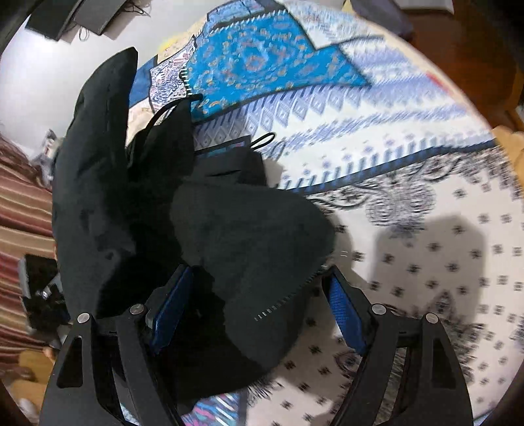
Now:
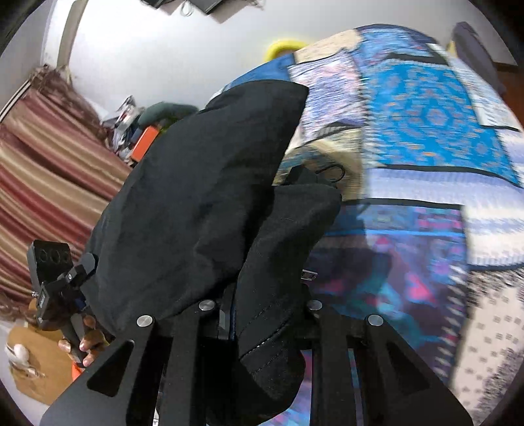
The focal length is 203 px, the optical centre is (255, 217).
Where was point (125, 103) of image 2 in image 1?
[46, 138]
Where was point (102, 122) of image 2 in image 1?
[30, 162]
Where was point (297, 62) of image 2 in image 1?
[158, 63]
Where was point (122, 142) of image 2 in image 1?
[50, 176]
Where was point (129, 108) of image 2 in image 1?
[50, 142]
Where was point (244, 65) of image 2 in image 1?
hidden
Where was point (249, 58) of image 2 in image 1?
hidden
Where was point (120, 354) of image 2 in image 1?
on the gripper
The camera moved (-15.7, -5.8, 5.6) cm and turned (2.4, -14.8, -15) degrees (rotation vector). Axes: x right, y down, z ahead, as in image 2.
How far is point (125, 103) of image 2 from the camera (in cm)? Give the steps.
Match in image 1: (46, 138)
Lens distortion: too large to triangulate
Depth ≈ 134.0 cm
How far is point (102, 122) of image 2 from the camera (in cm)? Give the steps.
Match in image 1: (30, 162)
Lens distortion: too large to triangulate
Depth ≈ 143.3 cm
